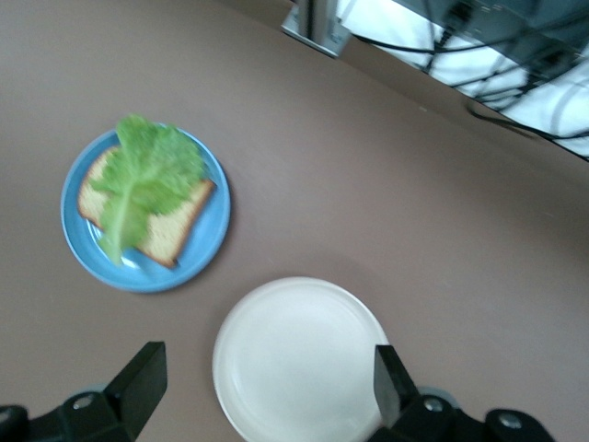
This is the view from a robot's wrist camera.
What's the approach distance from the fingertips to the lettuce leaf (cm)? 23.9
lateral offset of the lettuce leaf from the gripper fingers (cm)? 14.8 to the left
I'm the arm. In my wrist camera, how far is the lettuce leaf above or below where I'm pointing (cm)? 8.5 up
